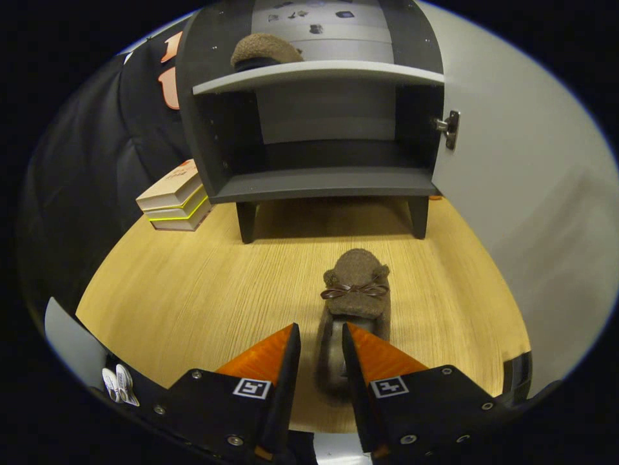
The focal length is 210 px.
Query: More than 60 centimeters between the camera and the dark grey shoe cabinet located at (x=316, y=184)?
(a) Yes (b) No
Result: b
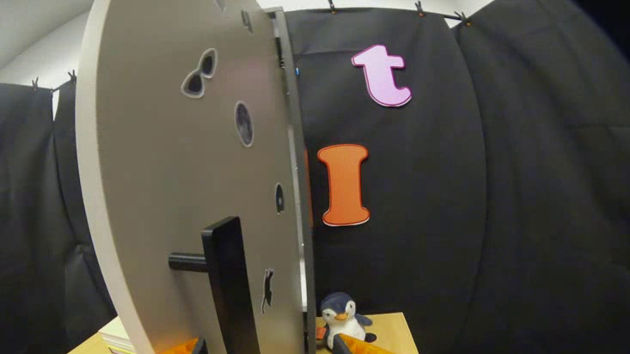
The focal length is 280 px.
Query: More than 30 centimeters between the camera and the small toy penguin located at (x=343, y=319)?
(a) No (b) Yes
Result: b
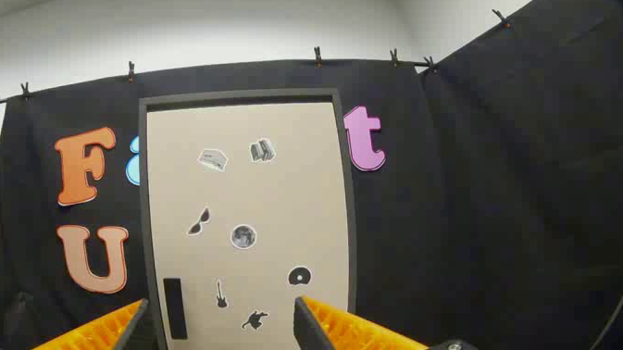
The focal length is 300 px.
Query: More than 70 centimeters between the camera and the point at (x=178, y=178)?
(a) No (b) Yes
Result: a
